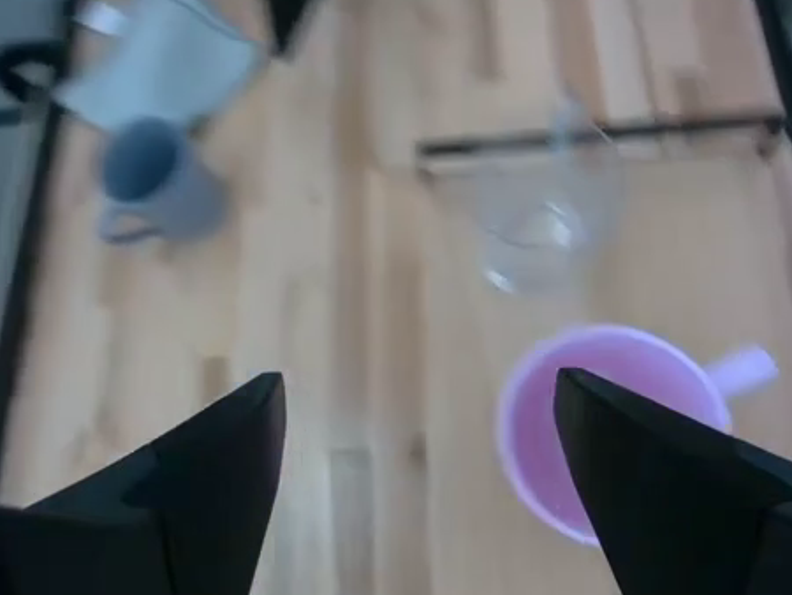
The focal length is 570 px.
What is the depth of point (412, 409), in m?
0.476
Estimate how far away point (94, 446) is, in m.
0.521
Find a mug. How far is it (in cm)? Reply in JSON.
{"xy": [180, 183], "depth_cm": 47.9}
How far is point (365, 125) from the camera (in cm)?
57.1
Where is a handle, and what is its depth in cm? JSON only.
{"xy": [743, 370], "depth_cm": 43.3}
